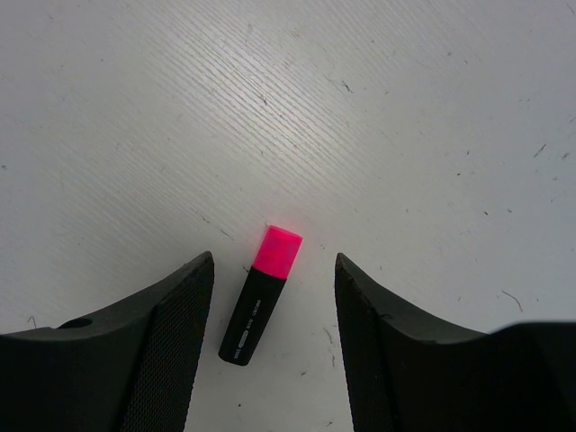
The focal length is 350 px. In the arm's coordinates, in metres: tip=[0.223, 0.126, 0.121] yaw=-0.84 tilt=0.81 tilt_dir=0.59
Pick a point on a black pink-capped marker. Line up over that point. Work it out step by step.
Black pink-capped marker: at (256, 301)
Going straight down, the gripper lands at: (257, 231)
Error right in the image ~ -0.001 m
Error up in the image ~ -0.050 m
Image right, in the arm's axes = (cos(yaw), sin(yaw)) = (cos(-0.84), sin(-0.84)) = (0.667, -0.745)
Image up, in the arm's axes = (-sin(yaw), cos(yaw)) = (0.745, 0.667)
Move = error right * image right + error up * image up = -0.001 * (0.667, -0.745) + (-0.050) * (0.745, 0.667) = (-0.038, -0.033) m
New position = tip + move = (0.223, 0.126) + (-0.038, -0.033) = (0.185, 0.093) m
Distance to move = sqrt((-0.038)**2 + (-0.033)**2) = 0.050 m
Lined up to begin with (within 0.02 m)? 0.050 >= 0.02, so no
